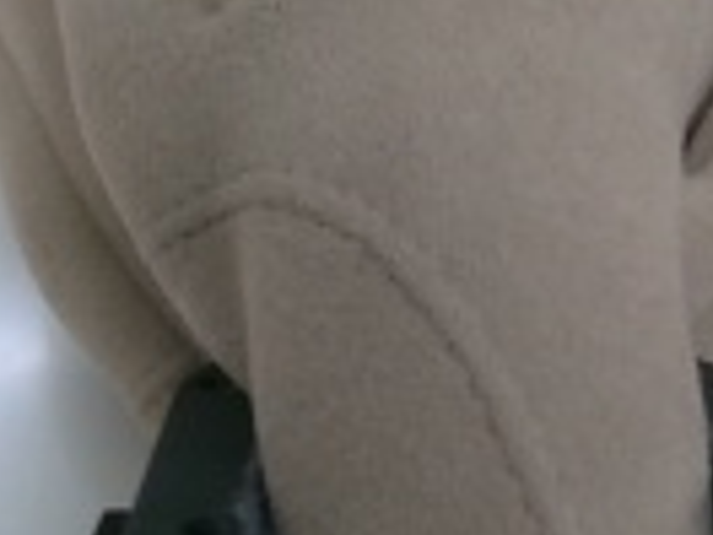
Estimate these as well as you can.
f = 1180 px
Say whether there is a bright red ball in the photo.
No, there is no bright red ball in view.
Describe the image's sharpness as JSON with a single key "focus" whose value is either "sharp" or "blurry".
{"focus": "blurry"}
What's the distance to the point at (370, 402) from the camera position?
8.3 centimetres
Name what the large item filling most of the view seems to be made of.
Soft, fleece-like fabric
